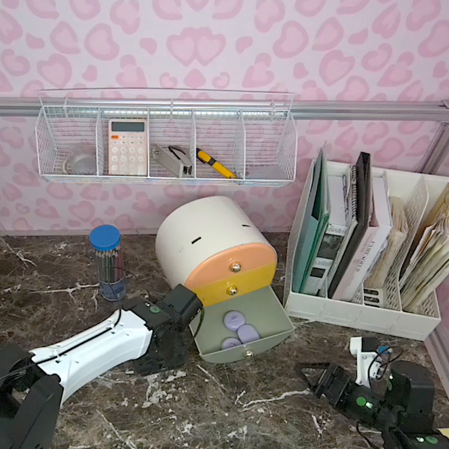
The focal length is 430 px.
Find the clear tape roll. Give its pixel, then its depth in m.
(85, 164), 0.996 m
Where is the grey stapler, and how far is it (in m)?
(167, 155), 1.034 m
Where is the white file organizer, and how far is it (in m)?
(358, 248), 0.855 m
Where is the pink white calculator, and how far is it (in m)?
(128, 141), 0.965 m
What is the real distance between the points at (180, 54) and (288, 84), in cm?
24.6
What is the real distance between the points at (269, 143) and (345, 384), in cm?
58.4
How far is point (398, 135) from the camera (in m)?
1.047
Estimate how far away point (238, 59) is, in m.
0.913
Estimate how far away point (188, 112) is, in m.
0.972
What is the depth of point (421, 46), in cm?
88.9
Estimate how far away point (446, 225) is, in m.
0.875
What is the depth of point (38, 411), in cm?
45.9
